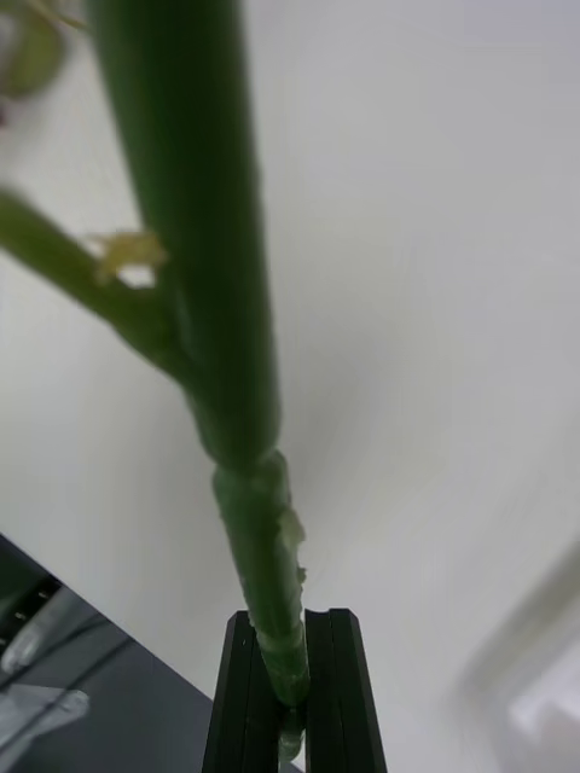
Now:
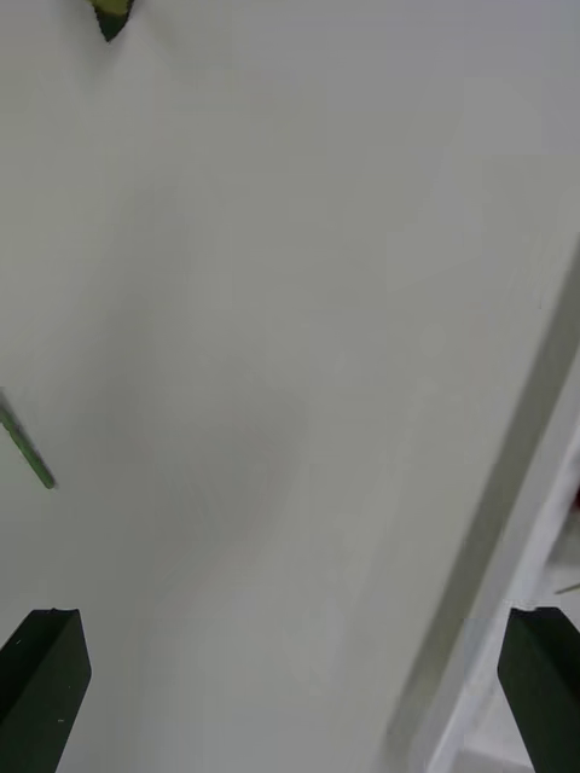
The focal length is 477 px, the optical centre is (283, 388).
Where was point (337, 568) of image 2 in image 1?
[463, 481]
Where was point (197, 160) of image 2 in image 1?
[425, 5]
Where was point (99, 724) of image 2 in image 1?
[193, 571]
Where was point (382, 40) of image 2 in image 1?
out of view
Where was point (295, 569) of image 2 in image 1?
[417, 472]
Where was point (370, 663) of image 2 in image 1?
[470, 586]
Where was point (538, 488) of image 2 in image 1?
out of view
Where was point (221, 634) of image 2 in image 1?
[325, 519]
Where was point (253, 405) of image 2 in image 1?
[418, 291]
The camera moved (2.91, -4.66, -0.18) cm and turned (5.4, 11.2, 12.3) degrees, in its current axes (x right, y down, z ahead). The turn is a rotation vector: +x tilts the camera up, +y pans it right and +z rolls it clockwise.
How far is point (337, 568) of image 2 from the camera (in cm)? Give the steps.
Match in image 1: (463, 481)
Lens distortion: small
Corrected for the turn = (463, 481) rotated by (-5.4, -11.2, -12.3) degrees = (385, 492)
Disparity in y = 492 - 568 = -76 px
Pixels from centre = 492 - 388 = 104 px
Depth = (focal length * move down - pixels from centre * move ahead) / disparity = (477 * (-4.66) - 104 * (-0.18)) / (-76) = (-2222.82 - (-18.72)) / (-76) = -2204.1 / (-76) = 29.0 cm
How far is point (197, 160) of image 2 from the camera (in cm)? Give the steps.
Match in image 1: (425, 5)
Lens distortion: too large to triangulate
Depth by eye ≈ 25.0 cm
